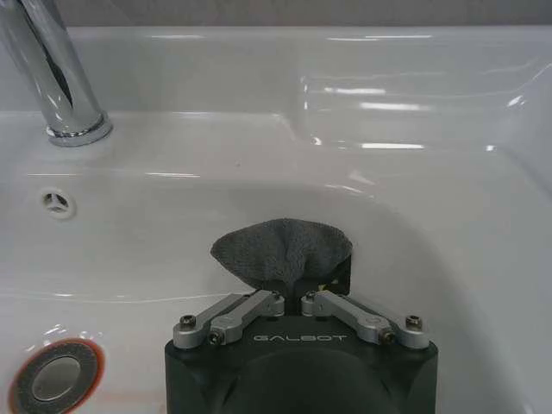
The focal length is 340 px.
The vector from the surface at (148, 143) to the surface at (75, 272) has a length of 5 inches.
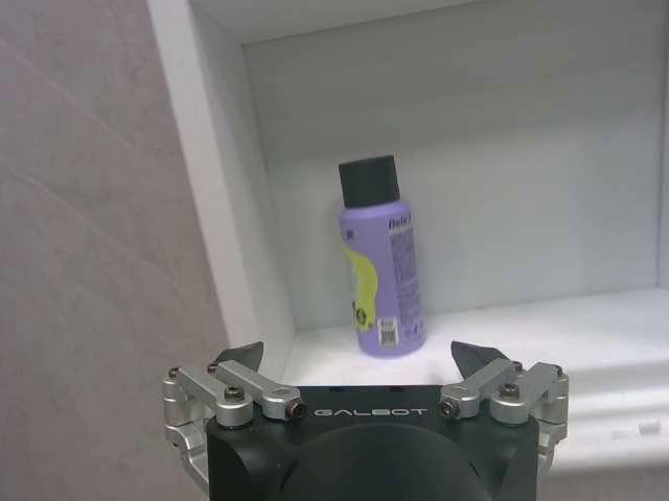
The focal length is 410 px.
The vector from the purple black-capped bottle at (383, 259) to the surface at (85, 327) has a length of 10 inches.
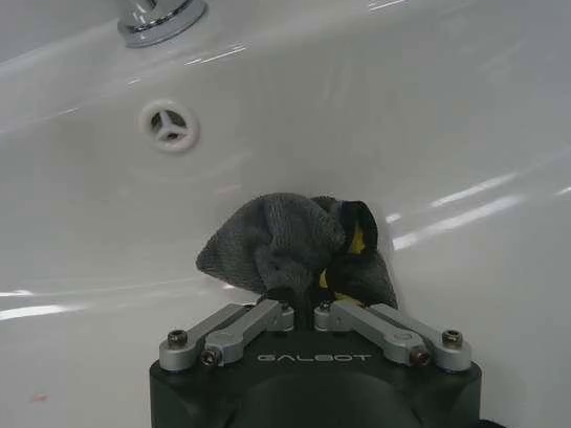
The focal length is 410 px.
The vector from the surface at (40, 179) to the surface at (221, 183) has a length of 4 inches.
